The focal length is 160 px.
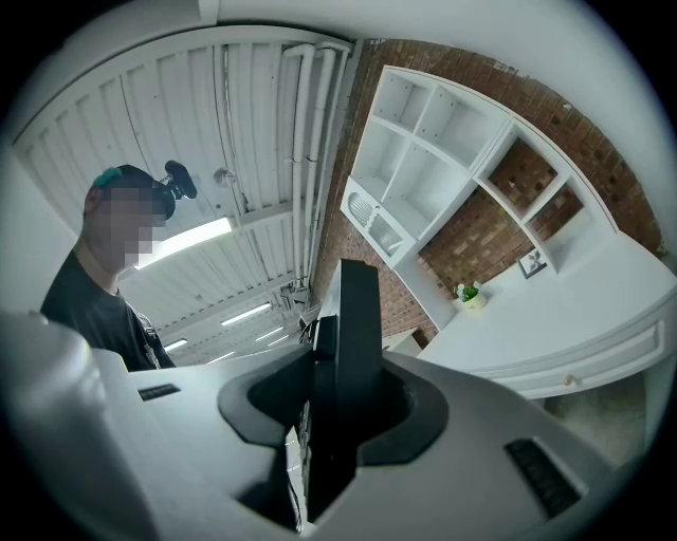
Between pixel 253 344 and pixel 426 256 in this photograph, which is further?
pixel 253 344

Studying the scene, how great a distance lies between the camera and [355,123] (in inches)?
42.96

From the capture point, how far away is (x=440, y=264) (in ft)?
3.45

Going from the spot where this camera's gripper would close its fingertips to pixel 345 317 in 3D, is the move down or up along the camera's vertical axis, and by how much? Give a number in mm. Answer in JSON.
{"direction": "up", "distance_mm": 27}

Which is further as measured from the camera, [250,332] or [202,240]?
[250,332]

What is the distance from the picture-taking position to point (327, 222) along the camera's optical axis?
218.9 centimetres

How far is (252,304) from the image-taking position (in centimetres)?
344.7

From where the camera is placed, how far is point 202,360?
399.8 centimetres

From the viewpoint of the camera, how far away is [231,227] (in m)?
1.48

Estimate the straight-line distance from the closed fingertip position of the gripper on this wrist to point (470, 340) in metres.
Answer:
0.85

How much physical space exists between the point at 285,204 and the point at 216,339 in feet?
13.74

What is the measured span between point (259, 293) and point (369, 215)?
2984 millimetres

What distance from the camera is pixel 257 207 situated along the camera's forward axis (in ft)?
6.11

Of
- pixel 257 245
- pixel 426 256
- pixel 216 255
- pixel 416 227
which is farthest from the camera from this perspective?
pixel 257 245

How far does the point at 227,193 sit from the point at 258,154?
0.54 meters

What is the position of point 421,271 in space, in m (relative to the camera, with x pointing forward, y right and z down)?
(1.075, 0.595, 0.025)

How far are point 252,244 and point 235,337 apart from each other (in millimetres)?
3560

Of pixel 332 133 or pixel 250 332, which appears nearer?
pixel 332 133

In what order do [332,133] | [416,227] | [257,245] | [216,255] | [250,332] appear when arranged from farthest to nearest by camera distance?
[250,332], [257,245], [216,255], [332,133], [416,227]

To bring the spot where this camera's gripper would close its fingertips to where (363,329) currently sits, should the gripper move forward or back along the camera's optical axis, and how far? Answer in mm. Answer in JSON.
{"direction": "back", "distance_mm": 26}

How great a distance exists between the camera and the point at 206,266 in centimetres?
202.7

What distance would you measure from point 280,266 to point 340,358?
3.26 meters

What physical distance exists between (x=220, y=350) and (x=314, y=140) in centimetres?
605.1

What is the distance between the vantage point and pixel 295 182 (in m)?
1.49

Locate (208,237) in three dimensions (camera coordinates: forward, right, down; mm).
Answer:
(1379, -1344, -315)

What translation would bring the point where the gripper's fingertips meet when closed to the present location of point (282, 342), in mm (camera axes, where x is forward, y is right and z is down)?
(4412, -1709, 2272)

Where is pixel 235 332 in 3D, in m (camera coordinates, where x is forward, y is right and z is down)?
(3.837, -2.882, 1.811)
